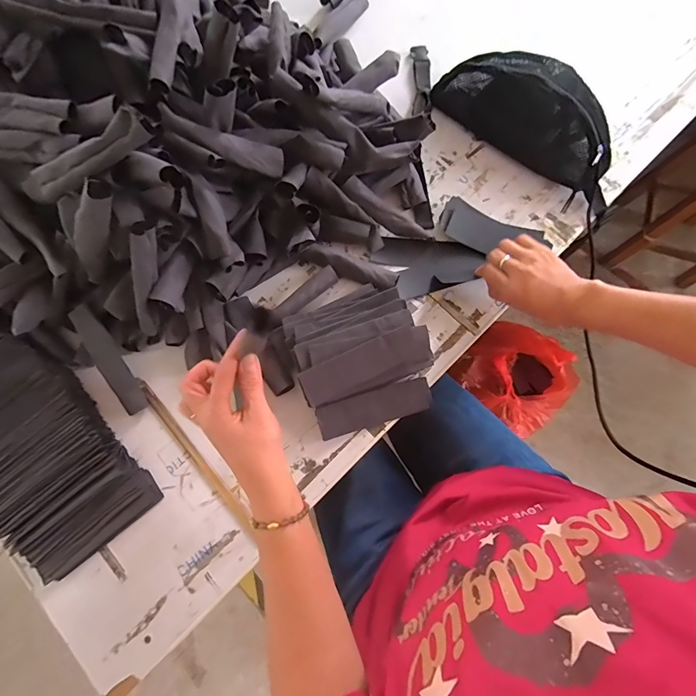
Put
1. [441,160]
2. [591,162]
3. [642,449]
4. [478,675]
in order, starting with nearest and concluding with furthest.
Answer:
1. [478,675]
2. [591,162]
3. [441,160]
4. [642,449]

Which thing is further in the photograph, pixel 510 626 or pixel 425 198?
pixel 425 198

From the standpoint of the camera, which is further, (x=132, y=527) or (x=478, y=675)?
(x=132, y=527)

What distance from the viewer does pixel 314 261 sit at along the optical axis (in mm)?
555

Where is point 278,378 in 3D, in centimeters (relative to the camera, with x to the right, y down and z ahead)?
(-9.2, 4.0, 50.7)

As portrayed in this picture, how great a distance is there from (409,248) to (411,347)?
17.3 centimetres

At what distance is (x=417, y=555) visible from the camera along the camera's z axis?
0.40 metres

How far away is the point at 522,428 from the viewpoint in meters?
1.05

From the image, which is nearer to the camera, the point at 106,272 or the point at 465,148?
the point at 106,272

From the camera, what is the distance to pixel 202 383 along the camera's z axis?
0.38 meters

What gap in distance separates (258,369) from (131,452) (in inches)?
10.64

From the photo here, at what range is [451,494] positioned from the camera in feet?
1.46

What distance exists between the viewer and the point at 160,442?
506 millimetres

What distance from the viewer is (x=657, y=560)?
0.791 ft

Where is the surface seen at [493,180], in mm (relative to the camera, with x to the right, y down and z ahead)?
(224, -257, 593)

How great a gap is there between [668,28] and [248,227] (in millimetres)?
804

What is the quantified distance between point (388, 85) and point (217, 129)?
34.0cm

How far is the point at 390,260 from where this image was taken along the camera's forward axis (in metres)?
0.57

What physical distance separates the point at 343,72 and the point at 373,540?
27.01 inches

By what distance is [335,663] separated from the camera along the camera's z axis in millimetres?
325

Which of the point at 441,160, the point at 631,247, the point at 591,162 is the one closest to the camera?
the point at 591,162

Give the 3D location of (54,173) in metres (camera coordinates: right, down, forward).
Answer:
(-0.296, -0.177, 0.390)

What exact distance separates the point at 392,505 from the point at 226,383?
1.068 ft
